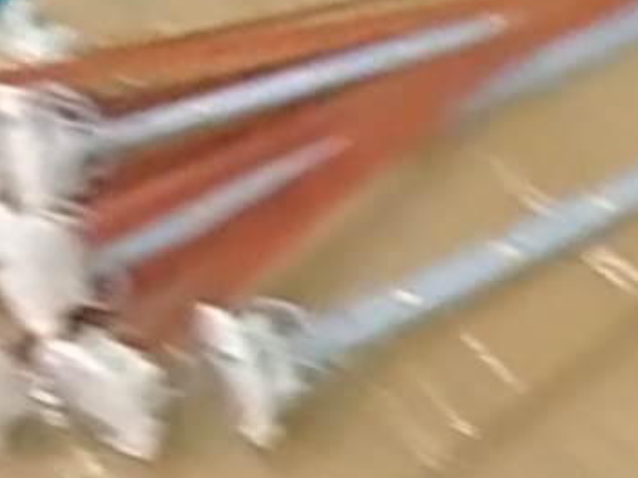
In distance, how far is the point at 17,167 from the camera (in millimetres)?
406

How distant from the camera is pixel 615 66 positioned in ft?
1.496

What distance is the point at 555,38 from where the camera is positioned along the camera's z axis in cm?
45.8

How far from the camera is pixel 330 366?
0.386 meters

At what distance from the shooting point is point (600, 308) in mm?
403

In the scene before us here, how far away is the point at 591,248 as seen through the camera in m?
0.415

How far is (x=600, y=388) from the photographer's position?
387 mm

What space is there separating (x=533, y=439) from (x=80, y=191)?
0.463 ft

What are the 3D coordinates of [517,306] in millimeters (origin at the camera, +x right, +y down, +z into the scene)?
(55, 19, 403)

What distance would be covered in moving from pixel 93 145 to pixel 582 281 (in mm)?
142

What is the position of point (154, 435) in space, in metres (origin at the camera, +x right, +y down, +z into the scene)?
(-0.043, 0.051, 0.381)

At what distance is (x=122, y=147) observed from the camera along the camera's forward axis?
0.417 metres

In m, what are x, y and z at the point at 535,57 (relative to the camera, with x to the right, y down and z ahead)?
(0.068, -0.057, 0.455)

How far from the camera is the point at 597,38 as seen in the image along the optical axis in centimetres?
46.0

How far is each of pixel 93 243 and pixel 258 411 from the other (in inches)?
2.72
